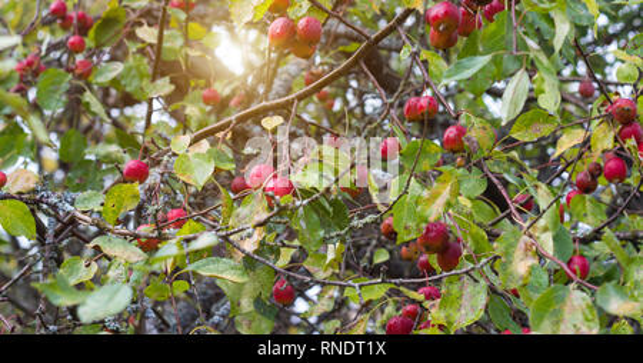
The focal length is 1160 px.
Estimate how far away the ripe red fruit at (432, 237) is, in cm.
102.7
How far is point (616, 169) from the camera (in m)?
1.185
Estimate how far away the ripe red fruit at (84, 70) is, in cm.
144.7
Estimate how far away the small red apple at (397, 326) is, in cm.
109.1
